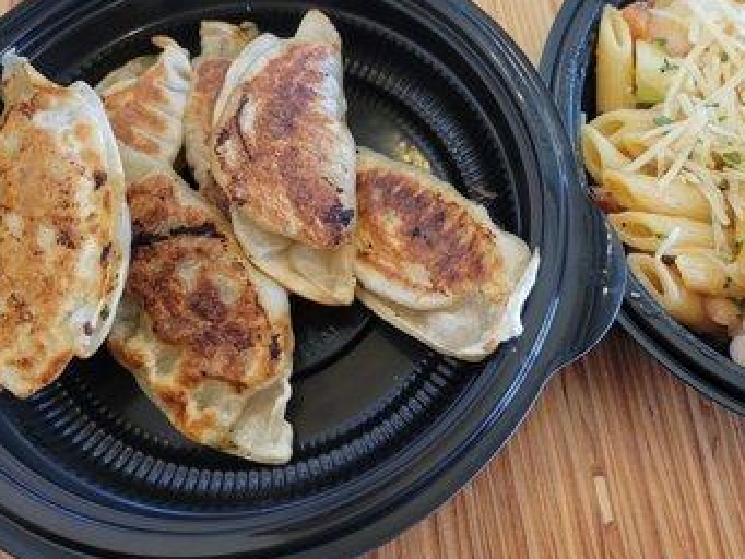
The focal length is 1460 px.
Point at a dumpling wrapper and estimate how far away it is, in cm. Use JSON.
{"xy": [51, 230], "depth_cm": 40.3}
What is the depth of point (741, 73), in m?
0.489
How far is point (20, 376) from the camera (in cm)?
39.8
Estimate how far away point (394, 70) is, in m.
0.472
